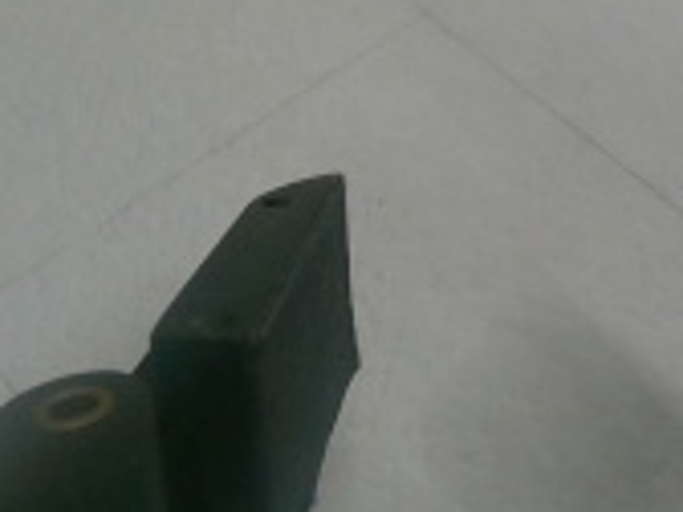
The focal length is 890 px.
Query: What's the as-the-crow-flies distance from the spot at pixel x=355, y=509 to the spot at pixel x=152, y=217 in inches?
Result: 2.2
Query: How far is the spot at pixel x=34, y=42 from where the picture was taken in inches?
Result: 6.5
Query: In this photo, does the spot at pixel x=355, y=509 lie less than 3.5 inches from the point the shot was taken from? (yes/no)
Result: no
Query: How far away does the spot at pixel x=152, y=217 sit from the point where this was shot in inches?
Result: 5.8
Query: Which one is more distant from the lens: the spot at pixel x=343, y=323 or the spot at pixel x=10, y=306?
Result: spot at pixel x=10, y=306
Query: What's the distance from my viewpoint to the spot at pixel x=563, y=343 in inches?
Result: 5.2
